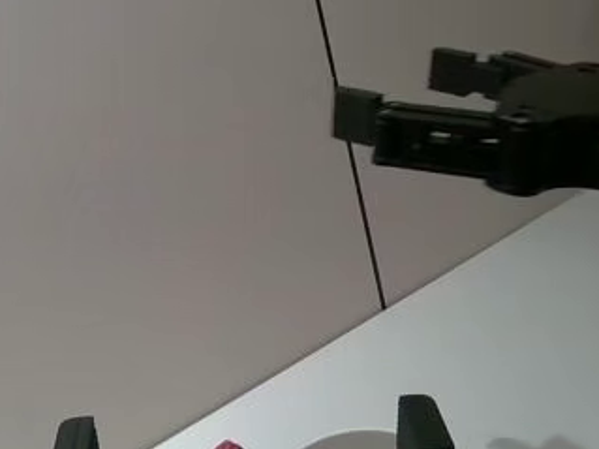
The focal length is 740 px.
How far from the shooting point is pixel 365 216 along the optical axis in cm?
62.0

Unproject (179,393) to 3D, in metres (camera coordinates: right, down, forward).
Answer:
(-0.091, 0.127, 0.556)

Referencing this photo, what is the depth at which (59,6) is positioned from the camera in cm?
43.7

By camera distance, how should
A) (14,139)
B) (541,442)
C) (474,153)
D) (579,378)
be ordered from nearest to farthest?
(474,153) → (14,139) → (541,442) → (579,378)

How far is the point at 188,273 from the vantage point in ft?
1.760

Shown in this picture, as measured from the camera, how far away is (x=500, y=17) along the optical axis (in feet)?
2.138

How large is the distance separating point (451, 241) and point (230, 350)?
0.233 metres

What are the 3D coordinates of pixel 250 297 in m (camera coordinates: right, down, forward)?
(-0.039, 0.056, 0.573)

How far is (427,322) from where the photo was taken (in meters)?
0.623

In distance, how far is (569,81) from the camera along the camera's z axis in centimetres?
26.7

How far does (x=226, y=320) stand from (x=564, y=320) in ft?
0.845

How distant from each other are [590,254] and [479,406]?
0.215 m

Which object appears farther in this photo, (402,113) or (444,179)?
(444,179)

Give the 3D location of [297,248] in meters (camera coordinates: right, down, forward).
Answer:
(-0.003, 0.019, 0.586)

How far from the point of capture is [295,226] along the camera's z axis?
581 mm

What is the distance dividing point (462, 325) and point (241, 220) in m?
0.199

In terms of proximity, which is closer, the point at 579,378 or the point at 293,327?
the point at 579,378

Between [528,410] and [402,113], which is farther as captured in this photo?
[528,410]

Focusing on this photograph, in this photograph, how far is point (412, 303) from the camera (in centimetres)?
65.3

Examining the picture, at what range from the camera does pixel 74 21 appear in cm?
44.5

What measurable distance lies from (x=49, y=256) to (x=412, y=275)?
32.4 cm

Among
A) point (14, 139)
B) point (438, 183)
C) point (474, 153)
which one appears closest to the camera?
point (474, 153)
